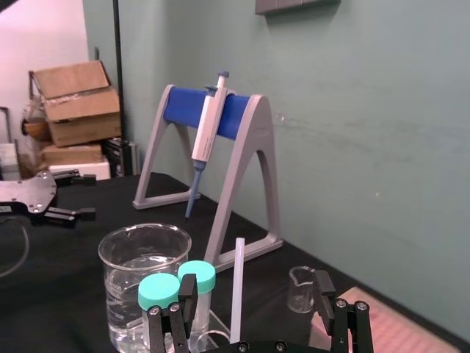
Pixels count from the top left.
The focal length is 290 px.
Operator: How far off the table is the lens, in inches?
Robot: 11.3 in.
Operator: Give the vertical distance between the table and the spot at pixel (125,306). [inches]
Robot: 3.1 in.
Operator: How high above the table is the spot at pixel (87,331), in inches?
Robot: 0.0 in.
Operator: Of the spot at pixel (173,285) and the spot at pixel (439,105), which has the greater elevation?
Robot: The spot at pixel (439,105).
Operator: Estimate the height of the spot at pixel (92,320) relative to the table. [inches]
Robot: 0.0 in.
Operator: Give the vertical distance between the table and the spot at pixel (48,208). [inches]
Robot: 4.4 in.
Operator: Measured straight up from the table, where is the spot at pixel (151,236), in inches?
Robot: 4.2 in.
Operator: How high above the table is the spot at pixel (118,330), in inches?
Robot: 1.7 in.
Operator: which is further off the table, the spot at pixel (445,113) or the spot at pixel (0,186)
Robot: The spot at pixel (445,113).
